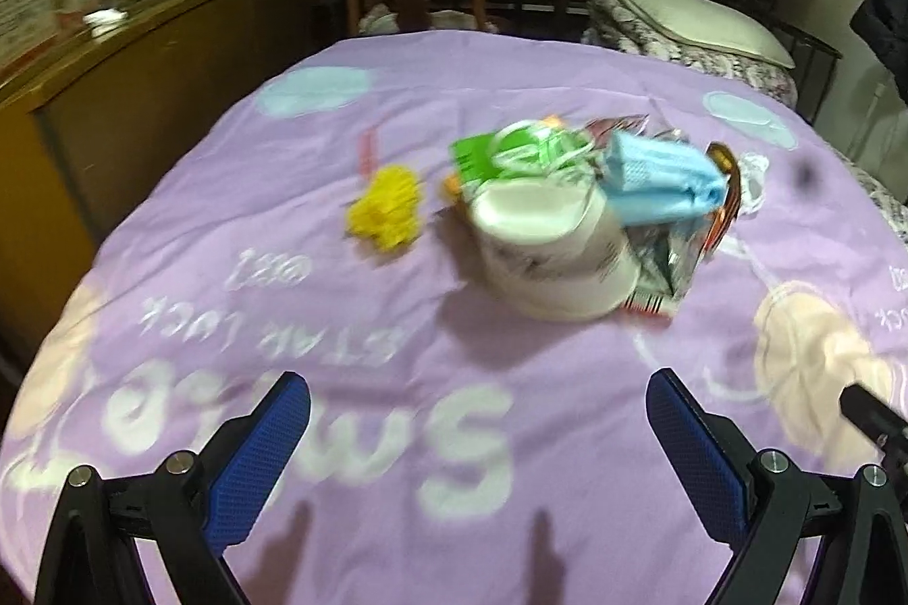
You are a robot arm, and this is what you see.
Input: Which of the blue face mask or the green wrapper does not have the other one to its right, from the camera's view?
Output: the blue face mask
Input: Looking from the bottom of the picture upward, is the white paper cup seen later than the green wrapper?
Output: no
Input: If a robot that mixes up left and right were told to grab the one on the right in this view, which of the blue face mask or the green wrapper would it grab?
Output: the green wrapper
